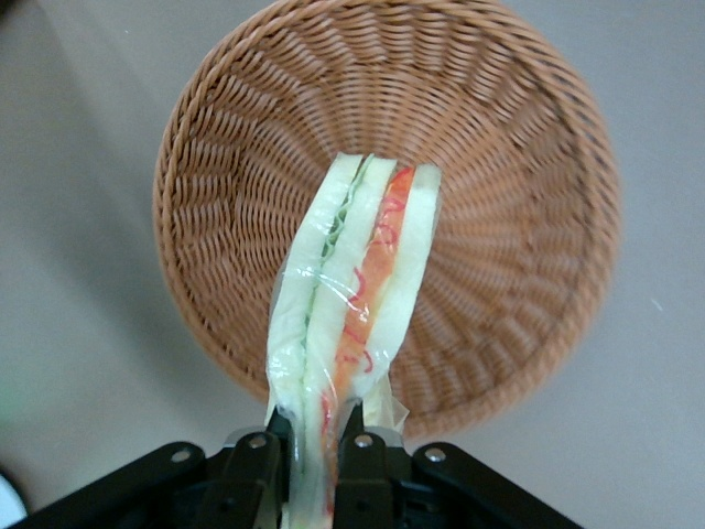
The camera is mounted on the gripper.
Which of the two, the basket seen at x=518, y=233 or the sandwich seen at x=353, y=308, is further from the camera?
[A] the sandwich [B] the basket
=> [B] the basket
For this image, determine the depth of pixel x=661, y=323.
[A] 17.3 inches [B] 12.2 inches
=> [B] 12.2 inches
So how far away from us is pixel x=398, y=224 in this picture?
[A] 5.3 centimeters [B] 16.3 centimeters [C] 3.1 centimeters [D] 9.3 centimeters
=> [B] 16.3 centimeters
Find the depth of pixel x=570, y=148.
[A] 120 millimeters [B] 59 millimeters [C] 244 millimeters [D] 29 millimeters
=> [C] 244 millimeters
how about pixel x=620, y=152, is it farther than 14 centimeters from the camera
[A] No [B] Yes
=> [B] Yes
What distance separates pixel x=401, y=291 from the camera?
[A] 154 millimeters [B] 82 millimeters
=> [A] 154 millimeters
